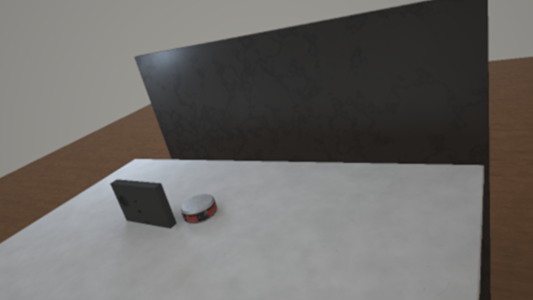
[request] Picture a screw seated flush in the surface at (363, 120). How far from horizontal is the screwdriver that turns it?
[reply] Around 0 deg
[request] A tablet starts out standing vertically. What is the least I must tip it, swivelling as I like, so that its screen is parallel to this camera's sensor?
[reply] Around 22 deg
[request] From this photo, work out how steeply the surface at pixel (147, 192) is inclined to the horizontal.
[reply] Around 89 deg
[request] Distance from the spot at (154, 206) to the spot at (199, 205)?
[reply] Around 11 cm
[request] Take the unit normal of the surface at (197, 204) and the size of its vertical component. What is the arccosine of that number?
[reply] Around 1 deg
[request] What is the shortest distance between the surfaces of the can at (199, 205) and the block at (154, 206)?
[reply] Around 2 cm
